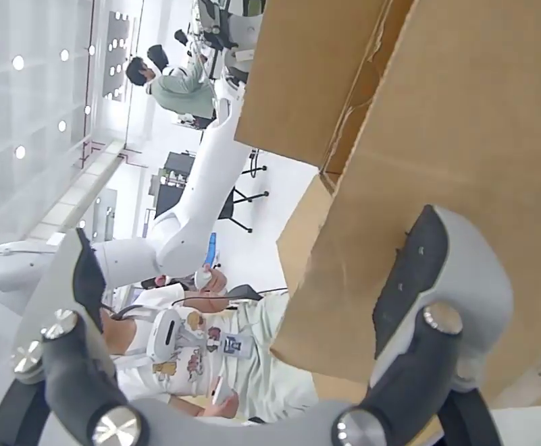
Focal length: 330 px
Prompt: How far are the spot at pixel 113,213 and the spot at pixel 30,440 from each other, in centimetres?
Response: 671.9 cm.

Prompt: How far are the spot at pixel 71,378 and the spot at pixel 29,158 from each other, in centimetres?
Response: 644.0 cm.

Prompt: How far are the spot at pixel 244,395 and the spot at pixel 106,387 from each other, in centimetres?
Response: 103.0 cm.

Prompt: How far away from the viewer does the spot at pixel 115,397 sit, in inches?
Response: 2.5 in.

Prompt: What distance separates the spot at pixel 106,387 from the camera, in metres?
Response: 0.064 m.

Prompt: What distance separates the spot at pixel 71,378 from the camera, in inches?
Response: 2.5 in.

